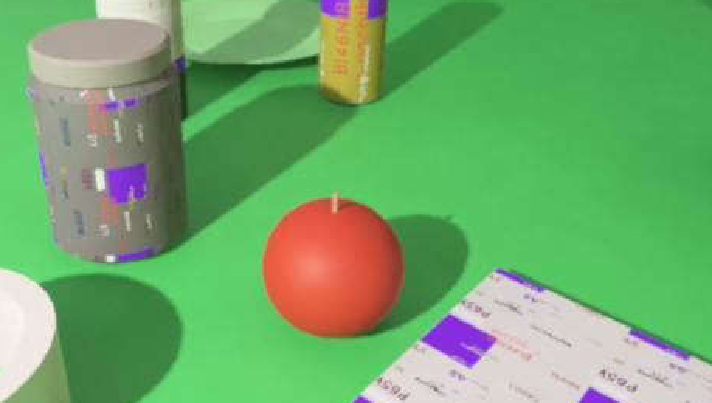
<question>Please tell me the depth of the surface at [373, 289] as seen from the camera. Give it in centimetres. Return JSON.</question>
<answer>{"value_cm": 33.1}</answer>
<question>Please report the distance between the lens and the plate at [250, 28]. Give it in centimetres. Return JSON.</question>
<answer>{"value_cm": 73.6}</answer>
<question>What depth does the camera see the can at [352, 14] at? Give it in centimetres. Return JSON.</question>
<answer>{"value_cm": 54.8}</answer>
<question>Any idea how far the surface at [649, 41] is from the jar at [109, 137]? Give it in centimetres. Return JSON.</question>
<answer>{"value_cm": 60.0}</answer>
